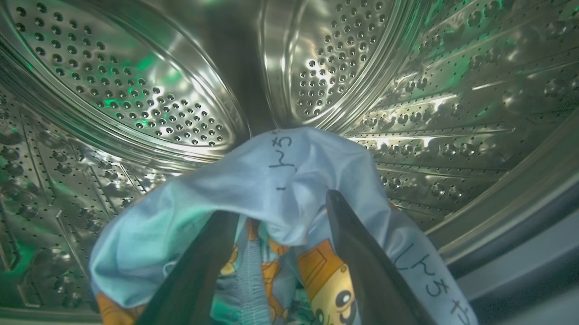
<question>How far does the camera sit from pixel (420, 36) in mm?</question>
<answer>About 275 millimetres.</answer>
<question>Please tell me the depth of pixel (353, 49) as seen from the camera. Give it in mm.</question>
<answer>About 313 millimetres.</answer>
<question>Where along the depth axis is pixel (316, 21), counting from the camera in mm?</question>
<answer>About 284 millimetres.</answer>
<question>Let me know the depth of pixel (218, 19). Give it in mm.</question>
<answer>About 266 millimetres.</answer>
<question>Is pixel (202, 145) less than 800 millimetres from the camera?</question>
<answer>Yes.</answer>
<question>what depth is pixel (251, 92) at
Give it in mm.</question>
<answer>About 321 millimetres.</answer>
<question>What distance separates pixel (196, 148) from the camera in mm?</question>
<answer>About 349 millimetres.</answer>
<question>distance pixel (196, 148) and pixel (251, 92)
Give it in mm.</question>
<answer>About 124 millimetres.</answer>
